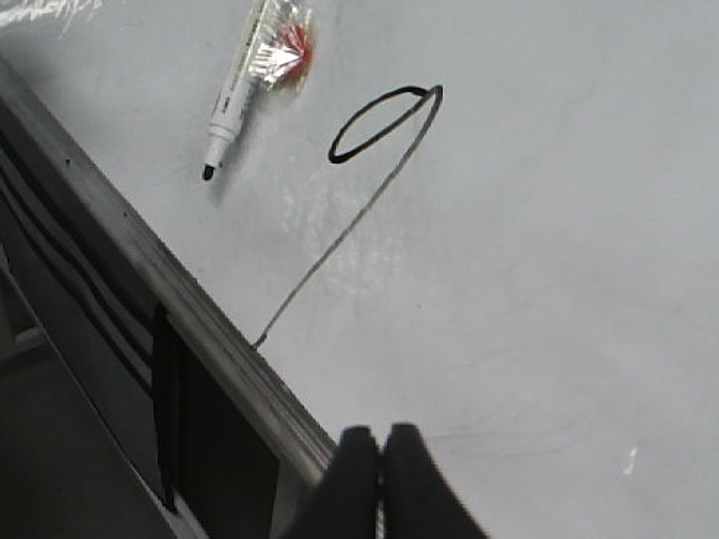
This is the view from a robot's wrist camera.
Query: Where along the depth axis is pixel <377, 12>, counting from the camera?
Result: Maybe 0.351 meters.
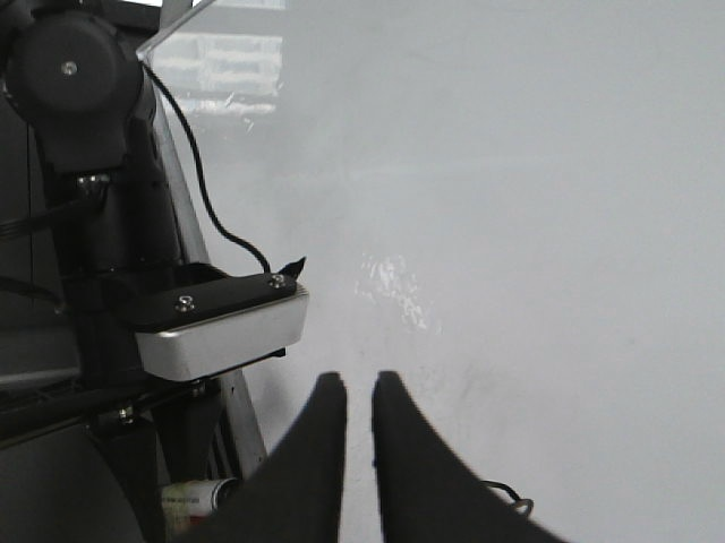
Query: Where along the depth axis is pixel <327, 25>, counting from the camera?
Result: Maybe 0.617 meters.
